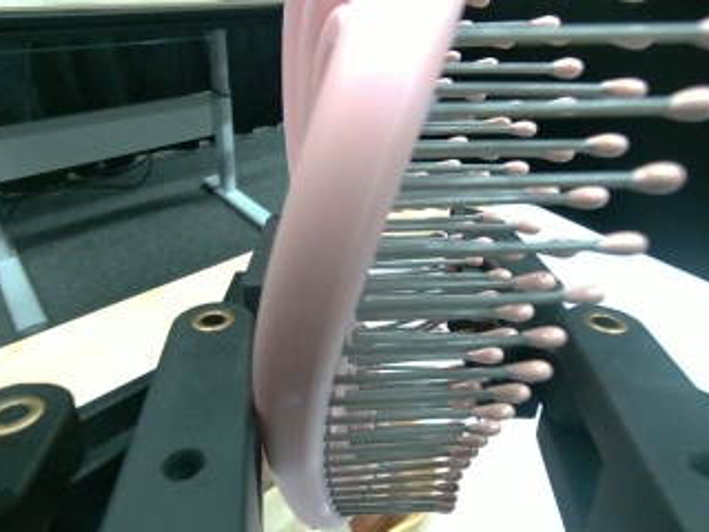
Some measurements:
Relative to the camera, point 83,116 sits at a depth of 138.6 centimeters.
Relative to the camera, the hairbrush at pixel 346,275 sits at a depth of 5.3 centimeters.
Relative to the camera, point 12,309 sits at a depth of 124.9 centimeters.
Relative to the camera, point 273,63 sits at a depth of 214.0 centimeters.
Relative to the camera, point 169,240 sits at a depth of 157.6 centimeters.
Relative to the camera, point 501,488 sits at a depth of 25.0 centimeters.
